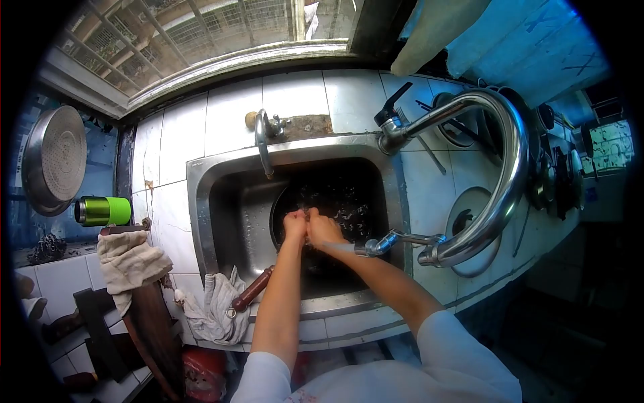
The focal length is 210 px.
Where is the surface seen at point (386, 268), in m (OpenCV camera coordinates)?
(0.115, 0.116, 0.370)

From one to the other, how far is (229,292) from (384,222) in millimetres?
402

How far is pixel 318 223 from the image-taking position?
0.47 metres

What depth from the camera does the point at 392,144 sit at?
405mm

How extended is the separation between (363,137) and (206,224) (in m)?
0.41

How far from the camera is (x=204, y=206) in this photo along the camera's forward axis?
1.406 feet

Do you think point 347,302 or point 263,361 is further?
point 347,302

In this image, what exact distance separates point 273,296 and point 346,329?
23.0 centimetres

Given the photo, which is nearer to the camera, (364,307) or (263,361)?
(263,361)

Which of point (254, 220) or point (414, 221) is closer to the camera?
point (414, 221)

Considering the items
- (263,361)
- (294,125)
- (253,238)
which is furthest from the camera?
(253,238)

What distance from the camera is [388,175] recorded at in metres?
0.46

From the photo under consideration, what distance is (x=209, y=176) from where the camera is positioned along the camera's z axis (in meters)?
0.42

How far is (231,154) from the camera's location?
421 mm

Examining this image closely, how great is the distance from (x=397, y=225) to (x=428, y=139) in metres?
0.23

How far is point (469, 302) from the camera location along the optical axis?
0.47m

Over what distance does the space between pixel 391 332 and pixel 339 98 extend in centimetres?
60.7

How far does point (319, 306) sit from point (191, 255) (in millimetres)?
330

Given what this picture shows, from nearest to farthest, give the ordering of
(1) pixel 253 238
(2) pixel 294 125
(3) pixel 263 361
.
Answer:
(3) pixel 263 361 < (2) pixel 294 125 < (1) pixel 253 238

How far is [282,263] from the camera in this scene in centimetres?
40.5

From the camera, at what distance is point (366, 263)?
386 mm

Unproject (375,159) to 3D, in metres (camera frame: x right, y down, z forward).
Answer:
(0.115, -0.110, 0.457)

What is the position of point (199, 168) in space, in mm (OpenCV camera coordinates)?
(-293, -91, 410)
